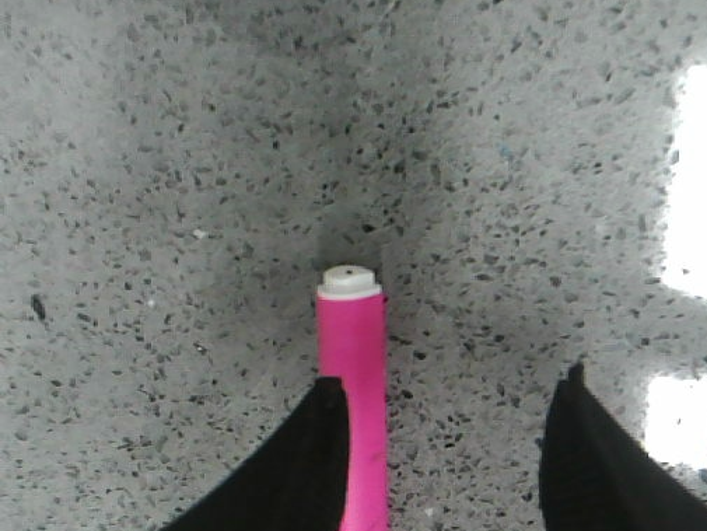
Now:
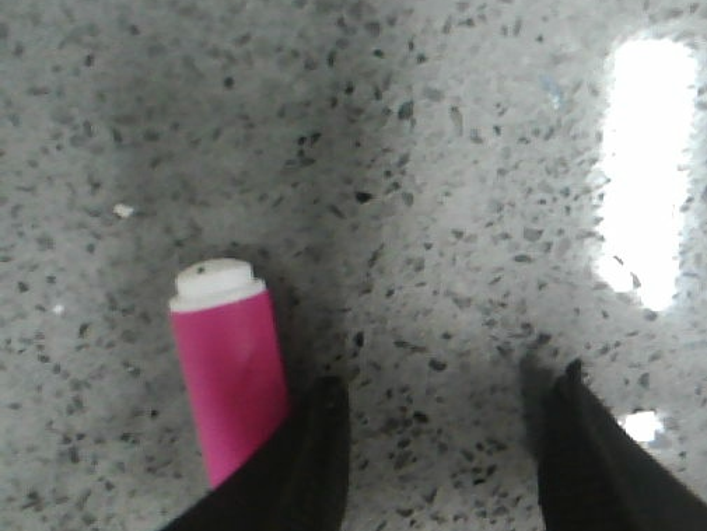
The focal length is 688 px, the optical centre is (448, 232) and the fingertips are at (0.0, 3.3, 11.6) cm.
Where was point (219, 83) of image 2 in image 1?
[269, 145]
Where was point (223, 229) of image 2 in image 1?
[268, 249]
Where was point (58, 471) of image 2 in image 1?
[145, 422]
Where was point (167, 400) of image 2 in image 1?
[224, 372]
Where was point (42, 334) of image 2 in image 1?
[139, 320]
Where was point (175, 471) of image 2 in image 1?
[228, 426]
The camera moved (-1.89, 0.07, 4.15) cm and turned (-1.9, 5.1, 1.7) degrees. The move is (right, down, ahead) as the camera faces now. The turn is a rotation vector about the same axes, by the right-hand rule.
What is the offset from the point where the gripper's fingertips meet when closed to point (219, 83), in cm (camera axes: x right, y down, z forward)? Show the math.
Match in image 1: (269, 145)
Lens distortion: small
Corrected for the turn = (269, 145) rotated by (1.9, -5.1, -1.7) degrees = (198, 125)
Disparity in y = 125 − 83 = 42 px
Pixels from centre = 125 − 232 = -107 px
Depth = (focal length × move down − pixels from centre × move ahead) ÷ disparity = (688 × 0.07 − (-107) × 4.15) ÷ 42 = (48.16 − (-444.05)) ÷ 42 = 492.21 ÷ 42 = 11.7 cm
Right of the camera = (x − centre x) × depth ÷ focal length = (219 − 448) × 11.7 ÷ 688 = -3.9 cm
Down from the camera = (y − centre y) × depth ÷ focal length = (83 − 232) × 11.7 ÷ 688 = -2.5 cm
Offset = (right, down, depth) − fingertips = (-3.9, -2.5, 11.7) − (0.0, 3.3, 11.6) = (-3.9, -5.8, 0.1) cm
If I closed now, would that point be between the fingertips? no
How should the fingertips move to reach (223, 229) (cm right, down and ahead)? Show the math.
Match in image 1: (268, 249)
Lens distortion: small
Corrected for the turn = (268, 249) rotated by (1.9, -5.1, -1.7) degrees = (201, 233)
Disparity in x = 201 − 223 = -22 px
Pixels from centre = 201 − 448 = -247 px
Depth = (focal length × move right − pixels from centre × move ahead) ÷ disparity = (688 × (-1.89) − (-247) × 4.15) ÷ (-22) = (-1300.32 − (-1025.05)) ÷ (-22) = -275.27 ÷ (-22) = 12.5 cm
Right of the camera = (x − centre x) × depth ÷ focal length = (223 − 448) × 12.5 ÷ 688 = -4.1 cm
Down from the camera = (y − centre y) × depth ÷ focal length = (229 − 232) × 12.5 ÷ 688 = -0.1 cm
Offset = (right, down, depth) − fingertips = (-4.1, -0.1, 12.5) − (0.0, 3.3, 11.6) = (-4.1, -3.4, 0.9) cm
If I closed now, would that point be between the fingertips? no
